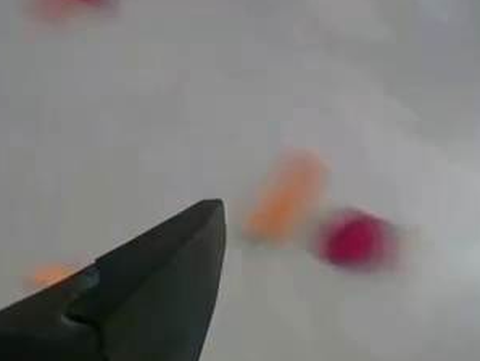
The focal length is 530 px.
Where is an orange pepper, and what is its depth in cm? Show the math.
Pixel: (284, 195)
Edges: (261, 241), (316, 156)
Size in pixels = √((316 - 261)² + (241 - 156)²) = 101 px
Actual size ≈ 5.8 cm
Distance from the camera = focal length × actual size / size in pixels = 530 × 5.8 / 101 = 30.4 cm
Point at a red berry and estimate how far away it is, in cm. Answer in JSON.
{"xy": [353, 239], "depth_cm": 25.6}
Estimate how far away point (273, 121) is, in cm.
32.2
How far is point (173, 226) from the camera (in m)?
0.089
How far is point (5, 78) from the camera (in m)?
0.425
